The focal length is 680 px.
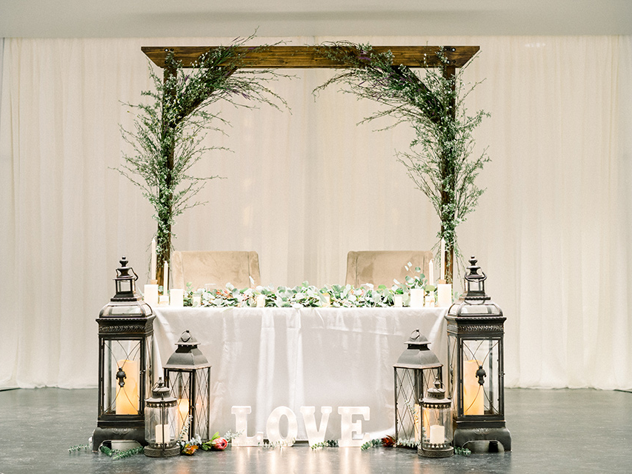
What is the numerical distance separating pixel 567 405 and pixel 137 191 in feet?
13.7

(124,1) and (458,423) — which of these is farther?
(124,1)

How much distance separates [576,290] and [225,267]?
127 inches

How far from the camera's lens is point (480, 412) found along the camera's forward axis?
3622 mm

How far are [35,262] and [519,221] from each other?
4.52m

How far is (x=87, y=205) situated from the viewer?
6.36 m

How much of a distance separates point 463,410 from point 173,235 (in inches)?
83.4

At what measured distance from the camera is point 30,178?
6348 millimetres

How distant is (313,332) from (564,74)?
3.99 metres

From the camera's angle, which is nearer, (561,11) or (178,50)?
(178,50)

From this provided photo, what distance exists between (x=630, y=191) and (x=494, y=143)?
51.1 inches

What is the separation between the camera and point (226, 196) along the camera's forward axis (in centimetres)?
642

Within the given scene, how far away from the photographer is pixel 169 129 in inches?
173

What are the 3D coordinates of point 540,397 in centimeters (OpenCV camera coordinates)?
(185, 132, 558)

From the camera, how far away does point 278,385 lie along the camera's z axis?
150 inches

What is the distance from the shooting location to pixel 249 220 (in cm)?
642

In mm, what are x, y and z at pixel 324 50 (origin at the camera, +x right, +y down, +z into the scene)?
(61, -1281, 4656)

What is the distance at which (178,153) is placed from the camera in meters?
6.49

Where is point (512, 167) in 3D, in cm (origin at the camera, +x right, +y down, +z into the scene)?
(183, -65, 631)

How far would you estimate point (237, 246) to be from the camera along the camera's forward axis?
6404mm

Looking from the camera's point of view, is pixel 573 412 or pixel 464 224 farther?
pixel 464 224

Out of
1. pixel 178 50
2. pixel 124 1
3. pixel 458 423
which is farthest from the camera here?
pixel 124 1

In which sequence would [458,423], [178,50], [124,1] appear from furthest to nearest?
1. [124,1]
2. [178,50]
3. [458,423]
